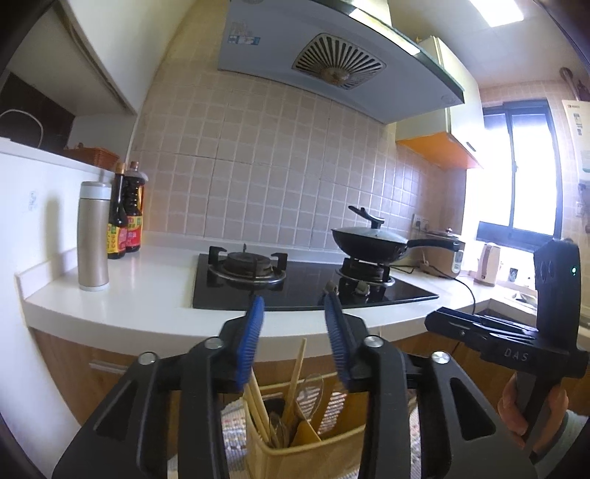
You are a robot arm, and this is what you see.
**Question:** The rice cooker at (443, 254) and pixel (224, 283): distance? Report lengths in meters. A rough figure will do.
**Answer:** approximately 1.08m

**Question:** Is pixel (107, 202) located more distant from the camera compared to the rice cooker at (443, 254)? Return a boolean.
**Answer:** false

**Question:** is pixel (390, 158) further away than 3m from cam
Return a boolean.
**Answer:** false

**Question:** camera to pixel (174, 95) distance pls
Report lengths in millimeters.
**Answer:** approximately 659mm

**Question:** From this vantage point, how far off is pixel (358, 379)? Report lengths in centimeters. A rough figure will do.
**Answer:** approximately 6cm

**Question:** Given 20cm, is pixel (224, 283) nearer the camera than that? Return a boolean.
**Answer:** false

